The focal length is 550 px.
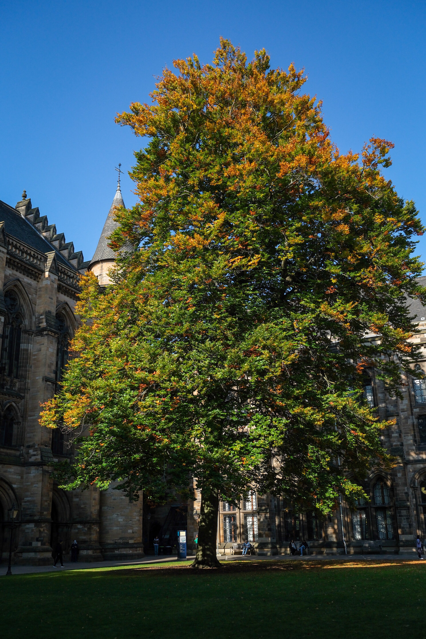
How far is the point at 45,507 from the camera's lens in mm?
27656

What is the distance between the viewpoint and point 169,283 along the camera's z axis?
1742 cm

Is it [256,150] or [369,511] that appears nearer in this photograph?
[256,150]

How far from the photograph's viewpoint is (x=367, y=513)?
32031 mm

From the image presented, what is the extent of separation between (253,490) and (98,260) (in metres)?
21.7

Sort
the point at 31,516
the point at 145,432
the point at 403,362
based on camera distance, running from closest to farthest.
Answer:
the point at 145,432 < the point at 403,362 < the point at 31,516

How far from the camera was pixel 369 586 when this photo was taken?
1245 centimetres

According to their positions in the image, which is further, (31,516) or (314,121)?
(31,516)

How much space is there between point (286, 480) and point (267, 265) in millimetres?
7038

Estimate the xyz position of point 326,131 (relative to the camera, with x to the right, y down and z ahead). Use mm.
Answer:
(4065, -6739, 19734)

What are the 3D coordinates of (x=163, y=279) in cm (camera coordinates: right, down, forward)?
(-153, -124, 1695)

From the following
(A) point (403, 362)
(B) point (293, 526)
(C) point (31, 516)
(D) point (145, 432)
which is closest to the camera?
(D) point (145, 432)

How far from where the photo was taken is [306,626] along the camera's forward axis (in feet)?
26.2

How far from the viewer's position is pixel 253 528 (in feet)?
121

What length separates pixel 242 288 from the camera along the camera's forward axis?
59.7 ft

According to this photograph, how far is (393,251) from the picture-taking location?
16.5 meters

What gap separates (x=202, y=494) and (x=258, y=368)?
490 centimetres

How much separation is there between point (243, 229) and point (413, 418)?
20236mm

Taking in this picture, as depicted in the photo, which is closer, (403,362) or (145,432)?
(145,432)

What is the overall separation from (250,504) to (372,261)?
1023 inches

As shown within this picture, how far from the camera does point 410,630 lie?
7.54 m

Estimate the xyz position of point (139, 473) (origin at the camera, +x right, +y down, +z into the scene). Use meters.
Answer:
(-2.14, 4.48, 16.05)

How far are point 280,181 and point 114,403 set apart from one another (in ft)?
27.7
